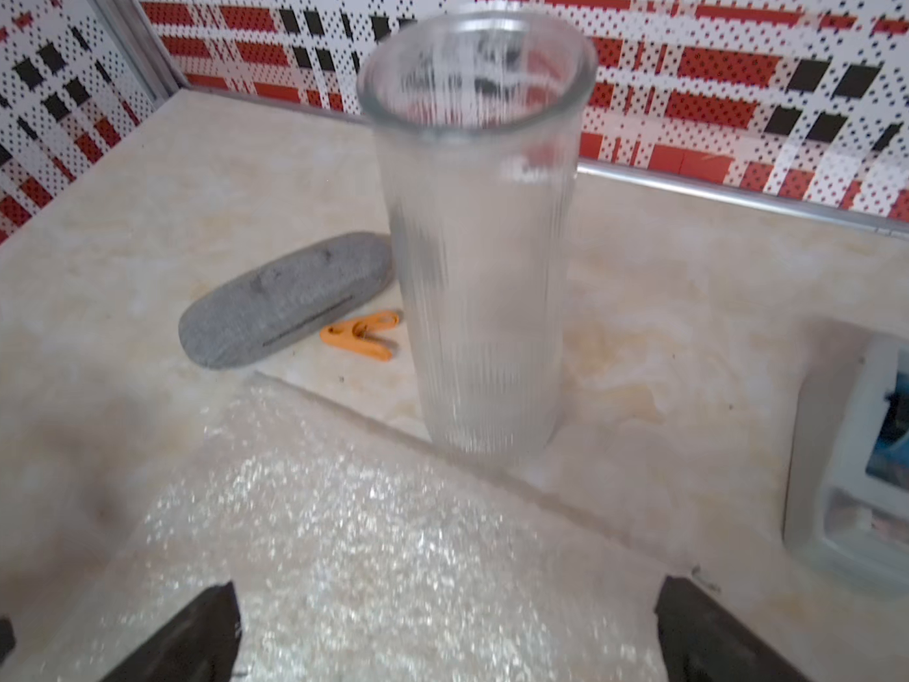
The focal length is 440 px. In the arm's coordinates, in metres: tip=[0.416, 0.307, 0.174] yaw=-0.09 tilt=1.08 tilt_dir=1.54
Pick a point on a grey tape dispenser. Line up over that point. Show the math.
Grey tape dispenser: at (828, 460)
Spot straight below the gripper: (471, 668)
Error right in the image ~ 0.185 m
Error up in the image ~ 0.082 m
Image right, in the arm's axes = (cos(yaw), sin(yaw)) = (cos(-0.09), sin(-0.09)) = (0.996, -0.090)
Image up, in the arm's axes = (-sin(yaw), cos(yaw)) = (0.090, 0.996)
Move = error right * image right + error up * image up = 0.185 * (0.996, -0.090) + 0.082 * (0.090, 0.996) = (0.192, 0.065) m
New position = tip + move = (0.416, 0.307) + (0.192, 0.065) = (0.608, 0.372) m
Distance to move = sqrt(0.192**2 + 0.065**2) = 0.203 m
Already lined up (within 0.02 m)? 0.203 >= 0.02, so no
